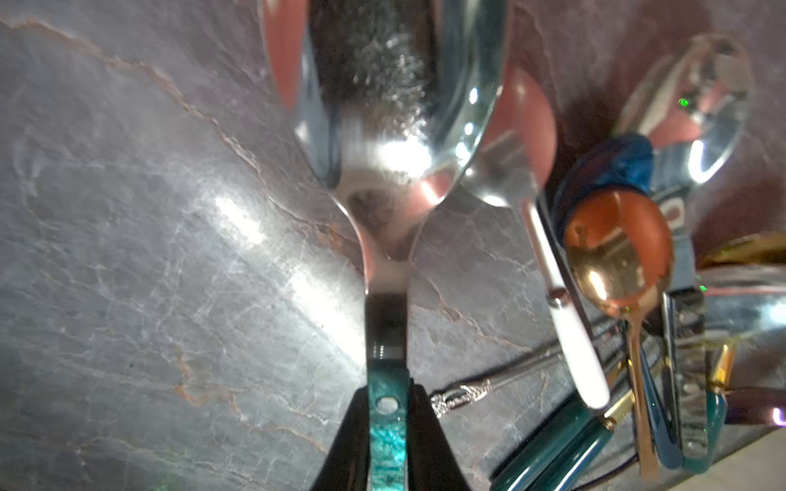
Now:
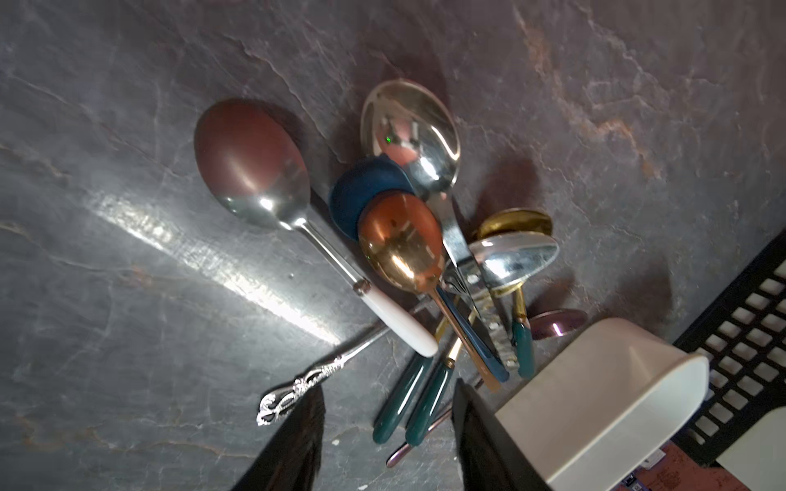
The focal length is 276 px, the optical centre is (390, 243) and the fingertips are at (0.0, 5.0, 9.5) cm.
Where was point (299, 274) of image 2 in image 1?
[479, 269]
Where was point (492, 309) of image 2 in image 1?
[698, 365]
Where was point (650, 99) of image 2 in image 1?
out of view
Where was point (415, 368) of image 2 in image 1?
[567, 419]
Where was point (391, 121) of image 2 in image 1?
[706, 80]
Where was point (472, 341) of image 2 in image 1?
[647, 402]
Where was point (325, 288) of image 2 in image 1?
[498, 293]
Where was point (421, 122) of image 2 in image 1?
[733, 98]
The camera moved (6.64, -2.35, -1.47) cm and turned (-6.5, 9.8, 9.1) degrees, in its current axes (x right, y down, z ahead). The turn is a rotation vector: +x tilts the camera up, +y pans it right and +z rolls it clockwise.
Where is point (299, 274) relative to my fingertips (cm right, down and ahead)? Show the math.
Same point in image 1: (479, 269)
Lens distortion: small
Corrected for the turn = (479, 269) rotated by (6.5, -9.8, -9.1) degrees = (430, 227)
Parallax in x = 430 - 299 = 131 px
Pixels from centre = 430 - 390 = 40 px
Depth = (focal length * move right - pixels from centre * move ahead) / parallax = (276 * 6.64 - 40 * (-1.47)) / 131 = (1832.64 - (-58.8)) / 131 = 1891.44 / 131 = 14.4 cm
Right of the camera = (x - centre x) * depth / focal length = (299 - 390) * 14.4 / 276 = -4.7 cm
Down from the camera = (y - centre y) * depth / focal length = (274 - 243) * 14.4 / 276 = 1.6 cm
From the fingertips = (right, down, depth) - fingertips = (-4.7, 1.6, 14.4) - (0.0, 5.0, 9.5) = (-4.7, -3.4, 4.9) cm
If I closed now, would that point be between the fingertips? no
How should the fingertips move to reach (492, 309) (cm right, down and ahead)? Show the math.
Same point in image 1: (698, 365)
Lens distortion: small
Corrected for the turn = (698, 365) rotated by (6.5, -9.8, -9.1) degrees = (611, 277)
Parallax in x = 611 - 492 = 119 px
Pixels from centre = 611 - 390 = 221 px
Depth = (focal length * move right - pixels from centre * move ahead) / parallax = (276 * 6.64 - 221 * (-1.47)) / 119 = (1832.64 - (-324.87)) / 119 = 2157.51 / 119 = 18.1 cm
Right of the camera ~ 6.7 cm
Down from the camera ~ 4.1 cm
From the fingertips = (right, down, depth) - fingertips = (6.7, 4.1, 18.1) - (0.0, 5.0, 9.5) = (6.7, -0.9, 8.6) cm
If I closed now, would that point be between the fingertips? no
